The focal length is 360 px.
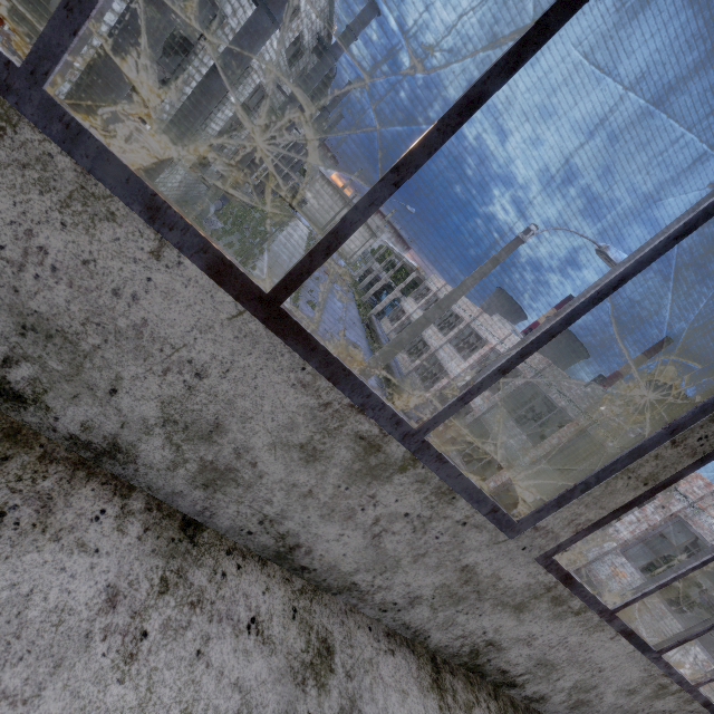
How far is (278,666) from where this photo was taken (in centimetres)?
126

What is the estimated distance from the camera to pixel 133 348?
109 cm

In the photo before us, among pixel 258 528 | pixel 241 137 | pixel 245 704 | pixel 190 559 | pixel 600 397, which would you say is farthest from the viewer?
pixel 600 397

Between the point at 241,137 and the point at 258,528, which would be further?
the point at 241,137

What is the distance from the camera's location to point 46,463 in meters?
1.13

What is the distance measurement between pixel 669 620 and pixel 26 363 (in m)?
15.5

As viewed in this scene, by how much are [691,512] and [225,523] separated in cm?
1564

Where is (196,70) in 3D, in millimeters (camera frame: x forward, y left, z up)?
(10352, 4642, 8297)

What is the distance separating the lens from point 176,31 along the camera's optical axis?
1000 cm

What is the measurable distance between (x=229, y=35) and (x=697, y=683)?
15211 mm

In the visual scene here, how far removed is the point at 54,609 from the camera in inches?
36.1

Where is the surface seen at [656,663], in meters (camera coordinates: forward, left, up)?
(2.30, -1.93, -1.98)

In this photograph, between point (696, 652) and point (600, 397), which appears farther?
point (600, 397)

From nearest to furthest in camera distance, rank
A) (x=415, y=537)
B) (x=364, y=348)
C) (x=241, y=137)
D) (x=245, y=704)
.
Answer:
(x=245, y=704)
(x=415, y=537)
(x=241, y=137)
(x=364, y=348)

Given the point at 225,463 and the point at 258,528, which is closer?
the point at 225,463

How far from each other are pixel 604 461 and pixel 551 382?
19464 mm

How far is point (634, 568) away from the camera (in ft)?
38.0

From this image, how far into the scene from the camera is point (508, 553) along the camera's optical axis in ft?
5.50

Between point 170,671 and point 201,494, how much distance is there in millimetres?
505

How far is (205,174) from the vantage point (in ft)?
62.5

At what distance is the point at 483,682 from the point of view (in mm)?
2160

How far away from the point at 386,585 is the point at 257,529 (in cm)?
71

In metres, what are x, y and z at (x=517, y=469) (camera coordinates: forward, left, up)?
(16.52, -7.41, -5.19)
